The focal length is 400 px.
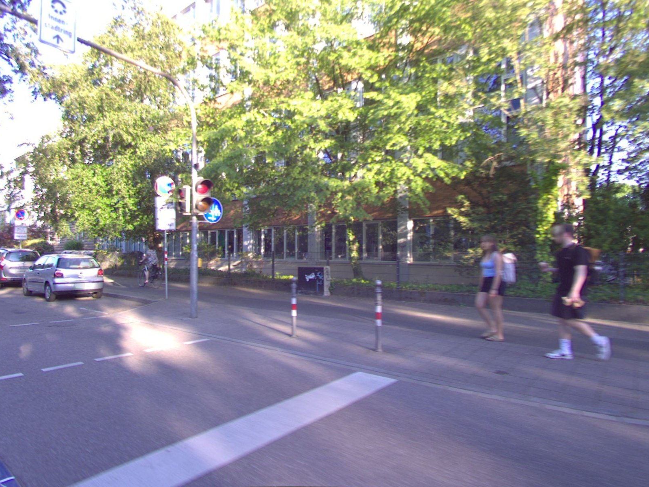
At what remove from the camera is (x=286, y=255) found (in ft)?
81.0

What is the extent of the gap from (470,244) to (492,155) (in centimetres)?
272

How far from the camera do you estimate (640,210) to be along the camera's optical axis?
1251 cm

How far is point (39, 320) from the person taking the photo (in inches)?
404

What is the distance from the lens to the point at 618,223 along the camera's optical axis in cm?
1036

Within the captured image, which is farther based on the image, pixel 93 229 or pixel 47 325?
pixel 93 229

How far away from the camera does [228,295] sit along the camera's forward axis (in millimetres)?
16063

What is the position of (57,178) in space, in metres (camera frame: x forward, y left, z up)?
(18.32, 12.65, 3.00)

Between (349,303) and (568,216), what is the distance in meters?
6.61

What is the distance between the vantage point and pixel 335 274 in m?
18.2

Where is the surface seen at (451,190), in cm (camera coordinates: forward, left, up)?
(1222, -370, 152)

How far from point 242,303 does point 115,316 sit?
13.1 feet

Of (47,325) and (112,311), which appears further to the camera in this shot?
(112,311)

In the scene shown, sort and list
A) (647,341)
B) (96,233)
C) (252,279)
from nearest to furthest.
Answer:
(647,341) < (252,279) < (96,233)

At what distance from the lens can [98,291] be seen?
41.5ft

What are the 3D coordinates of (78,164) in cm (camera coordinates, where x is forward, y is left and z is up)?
(2074, 1318, 408)

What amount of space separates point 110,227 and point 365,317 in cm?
1398

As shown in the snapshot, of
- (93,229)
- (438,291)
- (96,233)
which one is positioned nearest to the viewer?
(438,291)

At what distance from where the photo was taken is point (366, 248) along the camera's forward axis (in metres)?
17.4

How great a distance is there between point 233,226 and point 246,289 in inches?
160

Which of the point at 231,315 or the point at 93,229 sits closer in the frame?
the point at 231,315

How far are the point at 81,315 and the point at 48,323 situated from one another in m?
1.53

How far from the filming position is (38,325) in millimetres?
9593
